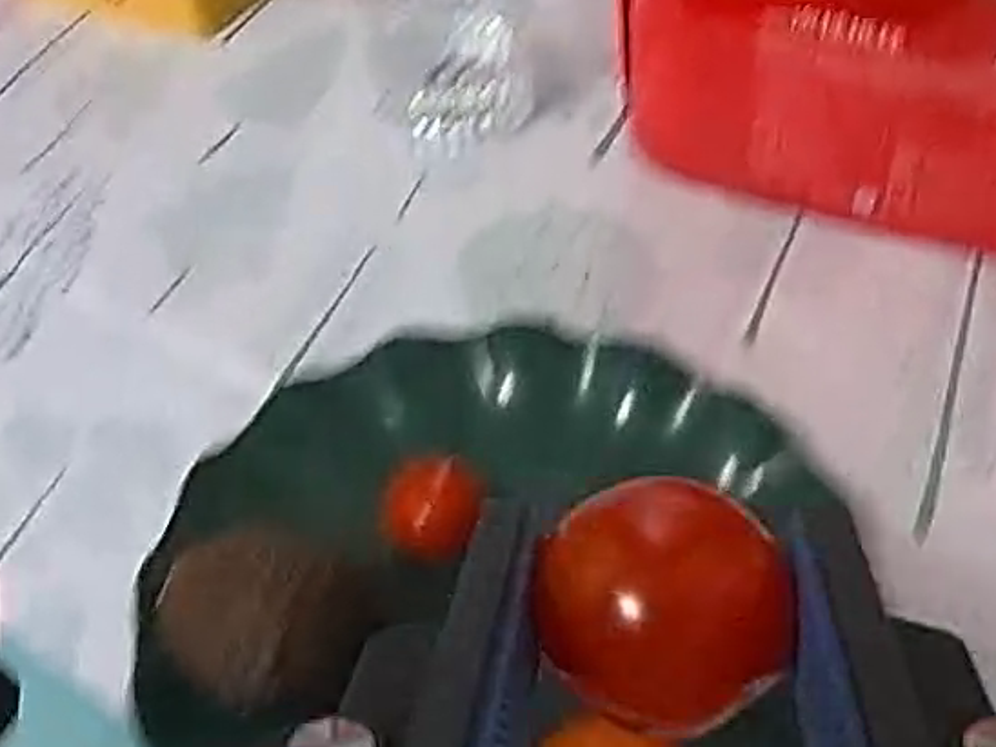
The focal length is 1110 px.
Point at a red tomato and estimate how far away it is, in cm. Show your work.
Location: (662, 597)
Endpoints: (571, 511), (755, 695)
Span in the image = √((755 - 571)² + (695 - 511)²) = 260 px
Real span ≈ 2.7 cm
Distance = focal length · real span / span in the image = 1110 · 2.7 / 260 = 11.5 cm
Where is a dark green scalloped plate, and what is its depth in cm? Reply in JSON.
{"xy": [551, 417], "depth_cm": 39.9}
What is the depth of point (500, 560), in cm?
10.7
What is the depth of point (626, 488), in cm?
11.6
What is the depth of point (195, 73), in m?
0.560
